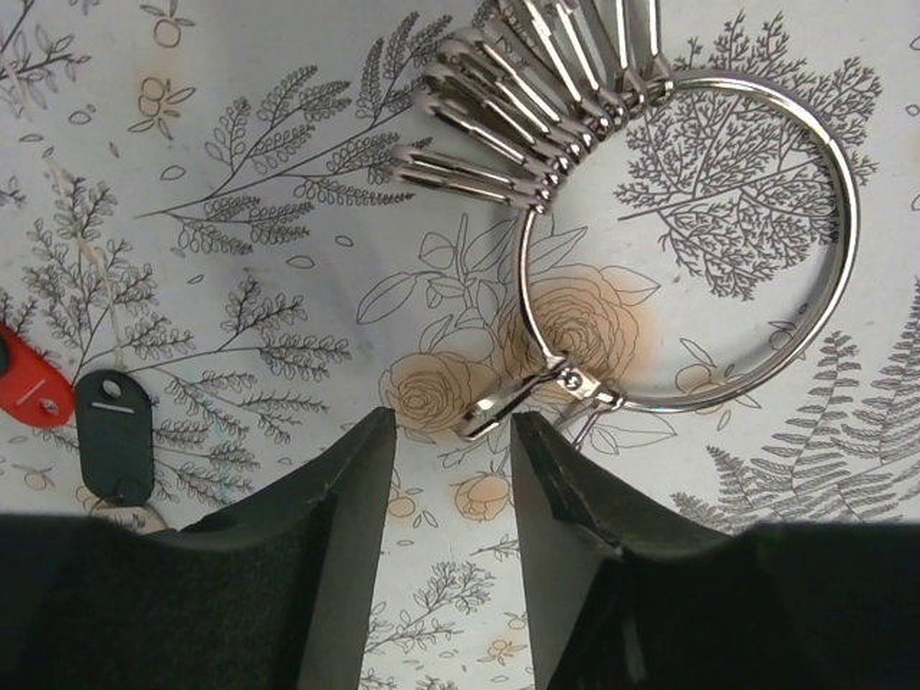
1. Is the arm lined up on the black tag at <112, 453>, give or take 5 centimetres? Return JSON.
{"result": false}
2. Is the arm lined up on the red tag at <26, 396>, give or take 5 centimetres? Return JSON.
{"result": false}
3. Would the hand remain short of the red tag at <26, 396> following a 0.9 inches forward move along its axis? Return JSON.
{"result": false}
